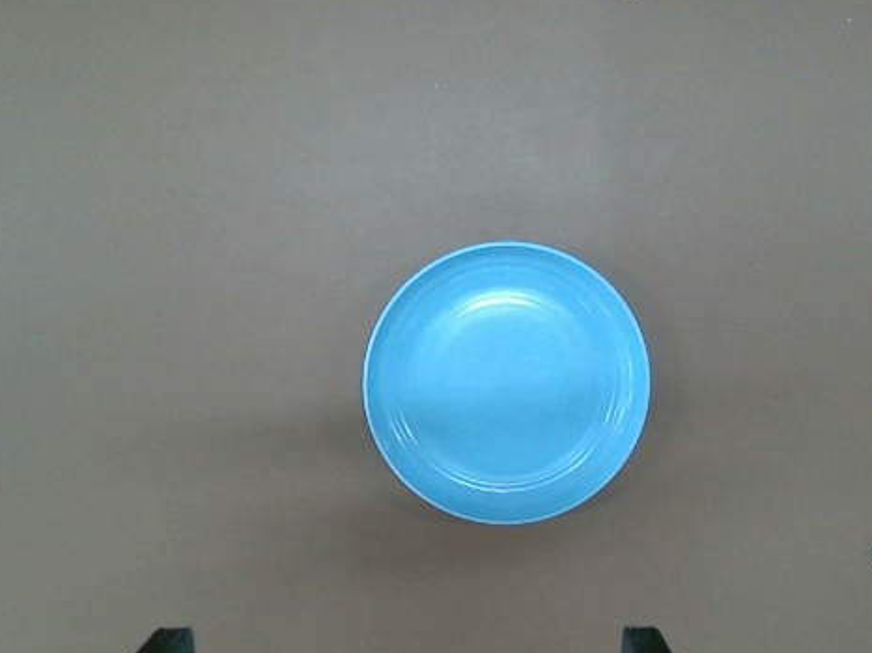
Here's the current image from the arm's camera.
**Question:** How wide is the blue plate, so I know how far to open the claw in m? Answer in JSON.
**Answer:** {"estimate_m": 0.195}

